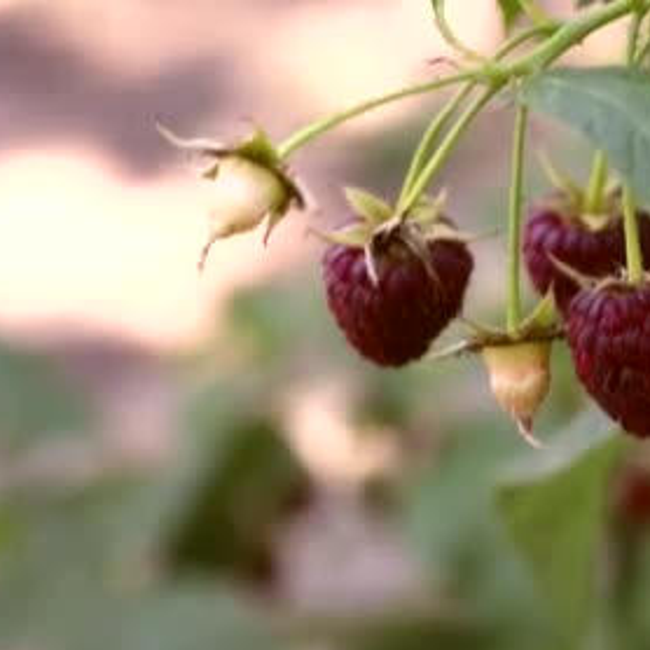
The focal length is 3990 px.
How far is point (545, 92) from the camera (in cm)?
50.1
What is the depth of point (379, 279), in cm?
52.5
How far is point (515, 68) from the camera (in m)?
0.51
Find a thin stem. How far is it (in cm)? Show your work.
Location: (452, 80)
Edges: (279, 150), (630, 1)
Span in pixels = √((630 − 279)² + (150 − 1)²) = 381 px
Real span ≈ 4.9 cm
Distance from the camera = focal length × real span ÷ span in pixels = 3990 × 4.9 ÷ 381 = 51.3 cm
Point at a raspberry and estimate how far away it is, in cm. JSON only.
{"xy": [646, 349], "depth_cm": 50.9}
